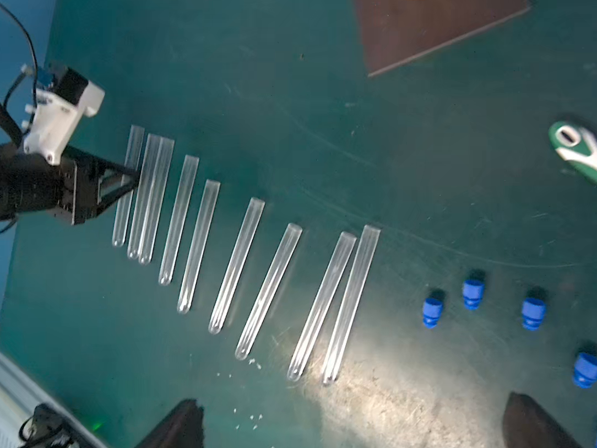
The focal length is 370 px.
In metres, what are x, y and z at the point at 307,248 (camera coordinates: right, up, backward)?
(0.012, -0.022, -0.379)

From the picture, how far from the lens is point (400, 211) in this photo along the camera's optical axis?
32.7 centimetres

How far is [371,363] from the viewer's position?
0.342m

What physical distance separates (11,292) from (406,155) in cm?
68.0

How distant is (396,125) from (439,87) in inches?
1.88

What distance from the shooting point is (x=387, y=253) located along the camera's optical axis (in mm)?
334

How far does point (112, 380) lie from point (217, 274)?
0.230 meters

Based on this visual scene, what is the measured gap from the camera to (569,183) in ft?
0.842

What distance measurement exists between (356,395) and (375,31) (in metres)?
0.321

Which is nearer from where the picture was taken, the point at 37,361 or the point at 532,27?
the point at 532,27

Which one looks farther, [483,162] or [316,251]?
[316,251]

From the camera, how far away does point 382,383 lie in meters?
0.336

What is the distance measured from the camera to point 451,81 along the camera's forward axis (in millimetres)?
304

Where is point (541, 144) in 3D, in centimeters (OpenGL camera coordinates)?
(19.1, 5.8, -26.7)

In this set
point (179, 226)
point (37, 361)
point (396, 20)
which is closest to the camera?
point (396, 20)

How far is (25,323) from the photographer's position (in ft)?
2.146

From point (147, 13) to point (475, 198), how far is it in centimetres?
47.5

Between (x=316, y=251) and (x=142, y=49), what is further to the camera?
(x=142, y=49)

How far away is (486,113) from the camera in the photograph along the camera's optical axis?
0.289m

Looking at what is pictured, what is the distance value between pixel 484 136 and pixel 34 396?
0.718m

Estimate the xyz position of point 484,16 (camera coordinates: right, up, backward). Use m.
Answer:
(0.157, 0.162, -0.288)

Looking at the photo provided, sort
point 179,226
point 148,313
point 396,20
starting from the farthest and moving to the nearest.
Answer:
point 148,313
point 179,226
point 396,20

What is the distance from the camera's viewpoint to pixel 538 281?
0.879ft
